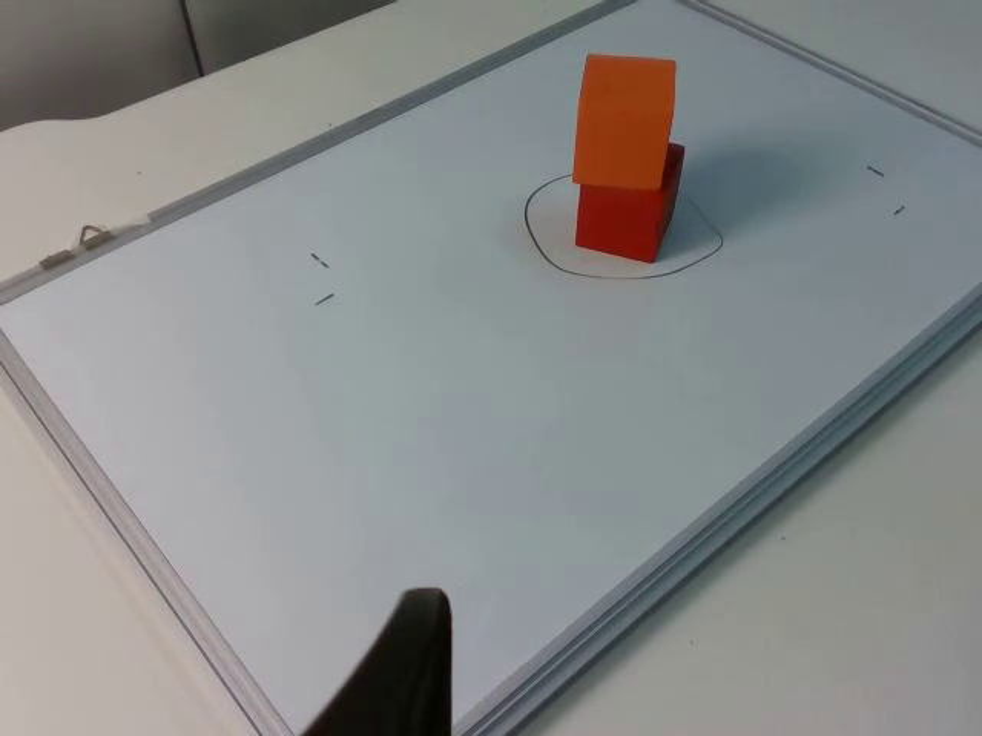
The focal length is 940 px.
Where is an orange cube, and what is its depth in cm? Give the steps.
Position in the image: (625, 120)
Opposite edges: (619, 186), (630, 56)
Size in pixels = sqrt((630 - 619)**2 + (186 - 56)**2) = 130 px
Real size ~ 6.9 cm
Distance from the camera = focal length * real size / size in pixels = 940 * 6.9 / 130 = 49.9 cm
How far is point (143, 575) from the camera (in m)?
0.43
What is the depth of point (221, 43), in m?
0.79
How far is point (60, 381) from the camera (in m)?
0.51
